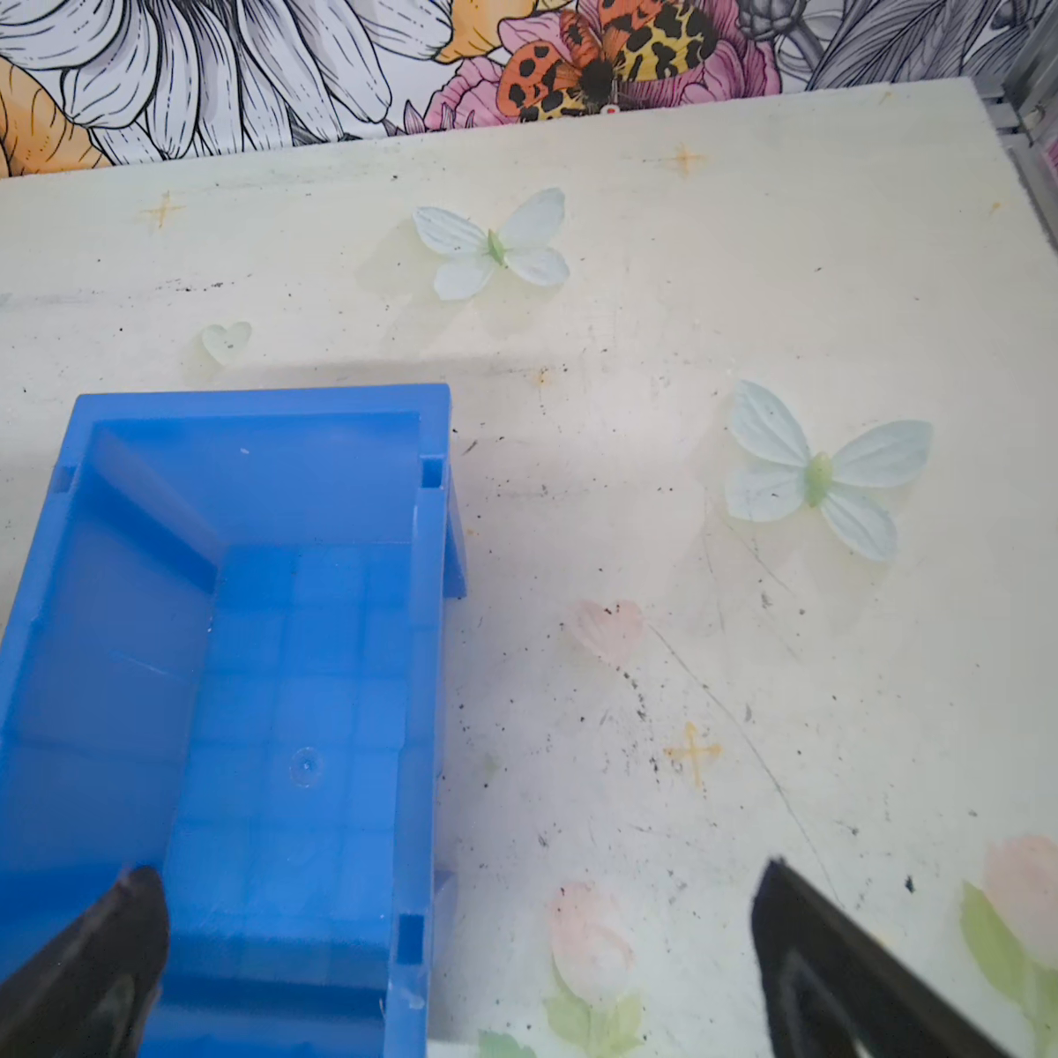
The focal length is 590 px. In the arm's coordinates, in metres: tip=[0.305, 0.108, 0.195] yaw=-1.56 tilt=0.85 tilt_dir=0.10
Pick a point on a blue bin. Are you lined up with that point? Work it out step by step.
Blue bin: pixel (206, 733)
Where the gripper would land if it went straight down: (497, 836)
Offset right in the picture ≈ -0.142 m
Offset up in the picture ≈ 0.045 m
Picture right, in the arm's axes = (cos(yaw), sin(yaw)) = (cos(-1.56), sin(-1.56)) = (0.011, -1.000)
Picture up, in the arm's axes = (-sin(yaw), cos(yaw)) = (1.000, 0.011)
Move = offset right * picture right + offset up * picture up = -0.142 * (0.011, -1.000) + 0.045 * (1.000, 0.011) = (0.043, 0.142) m
Target = tip + move = (0.305, 0.108) + (0.043, 0.142) = (0.348, 0.250) m
Length of the move = sqrt(0.043^2 + 0.142^2) = 0.148 m
Lined up (within 0.02 m)? 0.148 >= 0.02, so no
